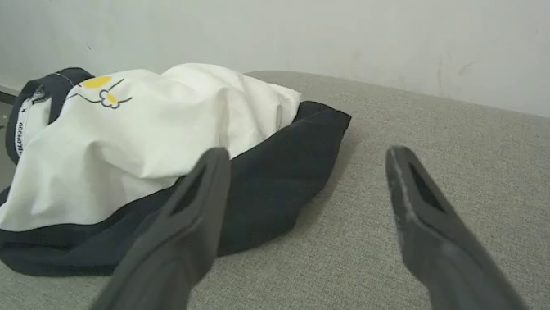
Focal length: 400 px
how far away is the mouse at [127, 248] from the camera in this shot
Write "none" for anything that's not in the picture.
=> none
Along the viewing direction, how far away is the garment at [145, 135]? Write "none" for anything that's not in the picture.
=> About 32.8 centimeters.
